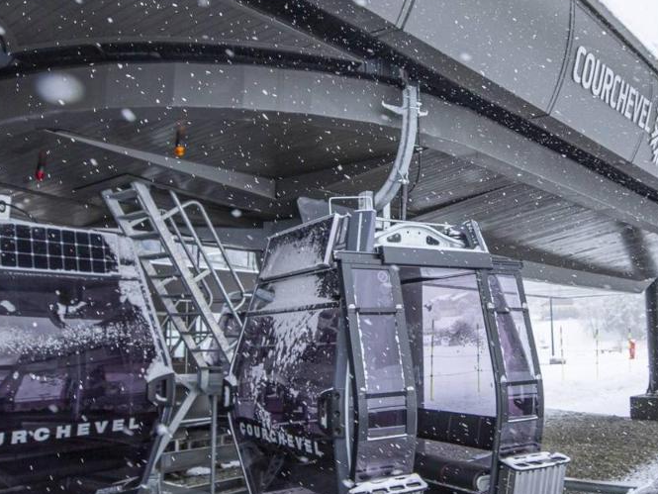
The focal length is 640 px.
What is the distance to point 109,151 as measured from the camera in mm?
7629

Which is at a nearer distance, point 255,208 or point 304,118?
point 304,118

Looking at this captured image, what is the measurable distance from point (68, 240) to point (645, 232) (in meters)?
11.0

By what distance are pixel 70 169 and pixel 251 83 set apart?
364cm

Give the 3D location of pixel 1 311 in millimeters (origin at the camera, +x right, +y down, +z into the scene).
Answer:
(-2434, 483, 4979)

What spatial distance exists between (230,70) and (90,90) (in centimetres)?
137

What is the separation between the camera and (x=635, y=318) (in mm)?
72585

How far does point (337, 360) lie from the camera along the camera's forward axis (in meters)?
4.41

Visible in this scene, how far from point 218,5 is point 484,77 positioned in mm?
2563

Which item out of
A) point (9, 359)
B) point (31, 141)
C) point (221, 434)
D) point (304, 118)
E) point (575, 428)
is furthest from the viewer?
point (575, 428)

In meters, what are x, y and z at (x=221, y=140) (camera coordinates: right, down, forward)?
(-1.18, -1.19, 7.26)

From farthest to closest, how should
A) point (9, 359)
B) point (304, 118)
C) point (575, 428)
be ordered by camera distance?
point (575, 428) → point (304, 118) → point (9, 359)

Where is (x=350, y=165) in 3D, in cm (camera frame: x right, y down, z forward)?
(29, -102, 807)

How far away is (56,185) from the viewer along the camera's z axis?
9.41 meters

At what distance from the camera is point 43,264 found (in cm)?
527

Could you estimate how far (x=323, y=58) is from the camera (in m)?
6.03

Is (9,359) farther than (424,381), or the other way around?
(424,381)

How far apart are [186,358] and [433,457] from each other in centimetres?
518

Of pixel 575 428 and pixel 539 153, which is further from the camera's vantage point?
pixel 575 428

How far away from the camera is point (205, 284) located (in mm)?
9798

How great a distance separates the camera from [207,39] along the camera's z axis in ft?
18.8

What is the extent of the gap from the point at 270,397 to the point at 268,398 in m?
0.04

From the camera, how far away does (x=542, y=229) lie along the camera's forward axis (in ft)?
40.7
